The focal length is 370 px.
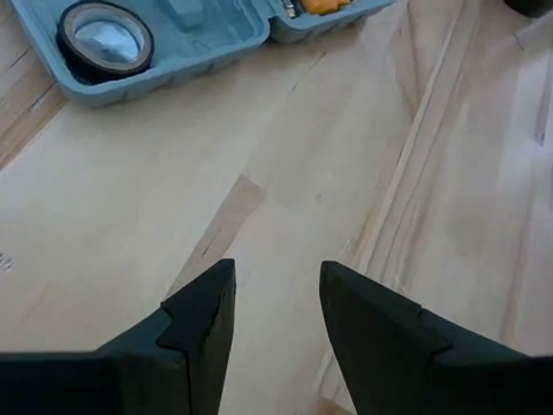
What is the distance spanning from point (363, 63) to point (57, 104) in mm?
212

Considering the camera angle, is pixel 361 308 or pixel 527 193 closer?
pixel 361 308

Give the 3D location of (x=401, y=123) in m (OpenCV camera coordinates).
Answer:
(0.093, -0.062, 0.285)

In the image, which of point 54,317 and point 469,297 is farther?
point 469,297

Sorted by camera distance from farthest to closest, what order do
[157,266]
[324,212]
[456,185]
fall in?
[456,185] → [324,212] → [157,266]

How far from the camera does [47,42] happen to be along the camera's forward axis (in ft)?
0.540

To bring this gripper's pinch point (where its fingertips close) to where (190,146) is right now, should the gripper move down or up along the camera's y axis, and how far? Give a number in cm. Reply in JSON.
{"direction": "up", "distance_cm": 5.3}

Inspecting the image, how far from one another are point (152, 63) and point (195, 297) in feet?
0.519

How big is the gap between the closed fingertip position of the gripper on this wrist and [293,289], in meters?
0.102

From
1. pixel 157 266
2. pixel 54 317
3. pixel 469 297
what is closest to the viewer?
pixel 54 317

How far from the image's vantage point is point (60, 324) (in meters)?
0.153

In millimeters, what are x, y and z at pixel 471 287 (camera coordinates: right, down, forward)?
(138, 57, 273)

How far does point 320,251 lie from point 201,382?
166mm

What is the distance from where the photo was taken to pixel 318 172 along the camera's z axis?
0.238 m

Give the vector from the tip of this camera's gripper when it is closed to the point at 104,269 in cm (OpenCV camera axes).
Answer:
(-8.2, 0.8, 5.7)

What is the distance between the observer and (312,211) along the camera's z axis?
0.749ft

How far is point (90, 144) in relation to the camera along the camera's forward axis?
0.178 metres

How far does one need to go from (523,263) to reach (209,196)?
0.853 feet

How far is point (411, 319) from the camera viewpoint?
0.071 metres

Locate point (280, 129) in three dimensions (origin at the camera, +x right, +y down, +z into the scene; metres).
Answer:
(0.002, -0.048, 0.233)

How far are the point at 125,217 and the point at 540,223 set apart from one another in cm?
33.7

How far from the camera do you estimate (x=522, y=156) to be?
34.7cm

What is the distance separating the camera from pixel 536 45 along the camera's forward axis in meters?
0.417

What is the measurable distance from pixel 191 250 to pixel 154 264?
2.0 centimetres

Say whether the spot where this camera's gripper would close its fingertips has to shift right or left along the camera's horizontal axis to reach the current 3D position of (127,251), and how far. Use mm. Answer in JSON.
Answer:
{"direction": "left", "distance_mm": 74}

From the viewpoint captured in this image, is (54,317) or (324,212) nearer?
(54,317)

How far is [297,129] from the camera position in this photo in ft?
0.785
